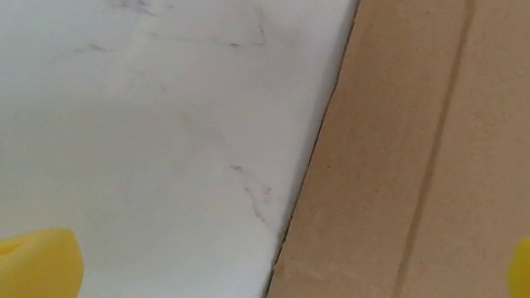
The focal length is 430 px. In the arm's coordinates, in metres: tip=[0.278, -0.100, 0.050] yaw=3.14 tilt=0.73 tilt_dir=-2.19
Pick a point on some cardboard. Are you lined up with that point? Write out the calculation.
Cardboard: at (482, 124)
Where the gripper would land if lowered straight down: (236, 225)
Gap right in the image ≈ 0.106 m
Gap up in the image ≈ 0.034 m
Image right, in the arm's axes = (cos(yaw), sin(yaw)) = (cos(3.14), sin(3.14)) = (-1.000, 0.002)
Image up, in the arm's axes = (-sin(yaw), cos(yaw)) = (-0.002, -1.000)
Move = gap right * image right + gap up * image up = 0.106 * (-1.000, 0.002) + 0.034 * (-0.002, -1.000) = (-0.106, -0.034) m
Goal = tip + move = (0.278, -0.100) + (-0.106, -0.034) = (0.172, -0.134) m
Distance to move = sqrt((-0.106)^2 + (-0.034)^2) = 0.111 m
Lined up (within 0.02 m)? 0.111 >= 0.02, so no
